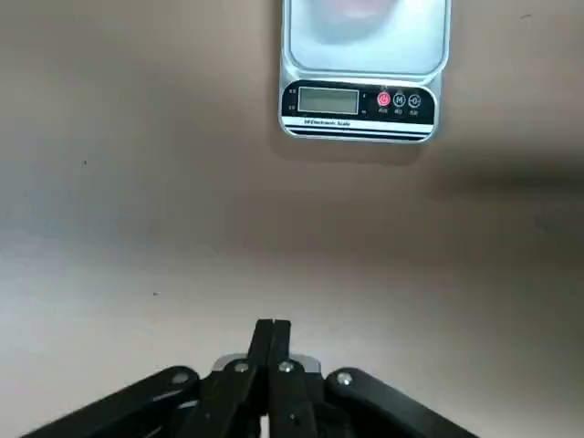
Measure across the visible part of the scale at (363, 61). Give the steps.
True size: about 14.1 cm
Edge pixels: (281, 66), (442, 72)
Size in pixels = sqrt((442 - 281)^2 + (72 - 66)^2) = 161 px
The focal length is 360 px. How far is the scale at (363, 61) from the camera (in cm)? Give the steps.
Distance = focal length * true size / size in pixels = 360 * 14.1 / 161 = 31.5 cm
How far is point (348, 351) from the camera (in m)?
0.363
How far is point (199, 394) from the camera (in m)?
0.101
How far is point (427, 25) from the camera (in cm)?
30.5
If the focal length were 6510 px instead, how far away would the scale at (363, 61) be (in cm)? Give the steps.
Distance = focal length * true size / size in pixels = 6510 * 14.1 / 161 = 570.1 cm
